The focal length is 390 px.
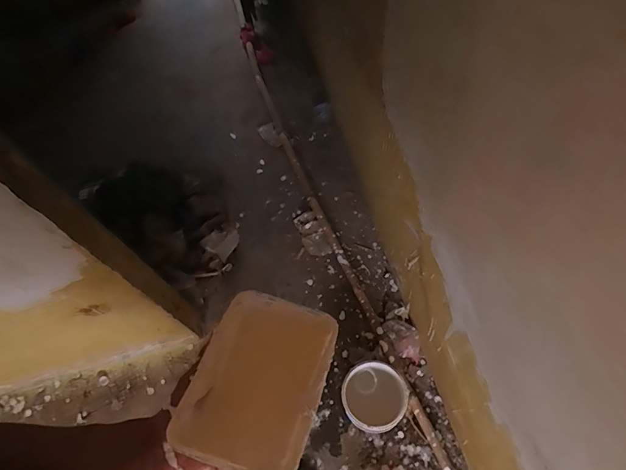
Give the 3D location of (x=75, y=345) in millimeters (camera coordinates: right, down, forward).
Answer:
(-682, 317, 1127)

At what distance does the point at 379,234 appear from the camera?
1533 mm

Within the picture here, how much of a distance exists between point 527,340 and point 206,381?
0.495 meters

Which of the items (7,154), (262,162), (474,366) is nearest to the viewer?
(7,154)

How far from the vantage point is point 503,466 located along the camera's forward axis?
0.861 meters

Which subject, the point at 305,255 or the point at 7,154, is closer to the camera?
the point at 7,154

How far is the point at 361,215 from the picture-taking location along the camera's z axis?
5.152ft

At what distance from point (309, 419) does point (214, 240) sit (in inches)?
45.20

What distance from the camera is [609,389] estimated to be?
455 mm

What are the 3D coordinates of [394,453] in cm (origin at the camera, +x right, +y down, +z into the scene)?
(24.0, 64.8, 116.3)

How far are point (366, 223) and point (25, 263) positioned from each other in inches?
43.73

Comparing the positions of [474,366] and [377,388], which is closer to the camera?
[474,366]

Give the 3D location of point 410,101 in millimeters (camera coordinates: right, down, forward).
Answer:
(198, -269, 795)

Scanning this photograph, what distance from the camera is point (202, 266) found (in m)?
1.460

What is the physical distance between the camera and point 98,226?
83.7 centimetres

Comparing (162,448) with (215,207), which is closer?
(162,448)

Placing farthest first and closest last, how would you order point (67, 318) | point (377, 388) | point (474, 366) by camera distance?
point (377, 388) > point (67, 318) > point (474, 366)

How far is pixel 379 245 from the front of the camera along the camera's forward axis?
4.976 feet

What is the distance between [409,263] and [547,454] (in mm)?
599

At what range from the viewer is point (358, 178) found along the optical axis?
167.7 cm

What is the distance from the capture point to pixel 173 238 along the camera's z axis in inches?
57.09

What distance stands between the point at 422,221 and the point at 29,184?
2.631 ft

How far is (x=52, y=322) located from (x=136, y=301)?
21.3 centimetres
